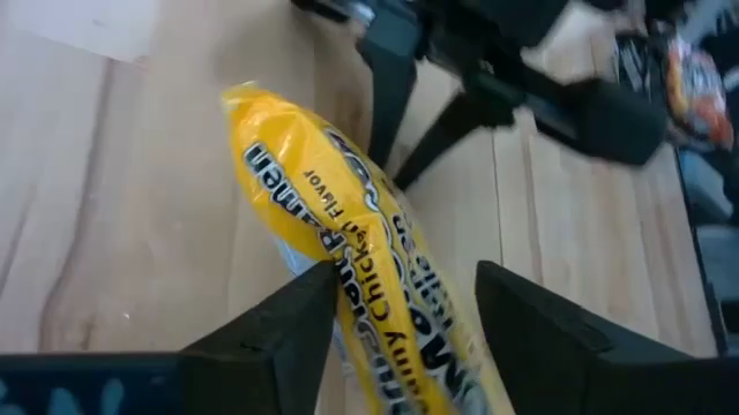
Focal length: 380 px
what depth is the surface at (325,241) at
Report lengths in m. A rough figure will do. 0.11 meters.
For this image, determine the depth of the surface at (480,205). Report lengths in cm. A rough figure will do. 25 centimeters.
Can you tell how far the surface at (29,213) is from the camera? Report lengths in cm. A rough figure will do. 12 centimeters.
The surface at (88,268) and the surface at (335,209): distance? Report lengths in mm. 92 millimeters.
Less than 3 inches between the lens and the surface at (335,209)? No.
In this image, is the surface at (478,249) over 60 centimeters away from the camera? No.
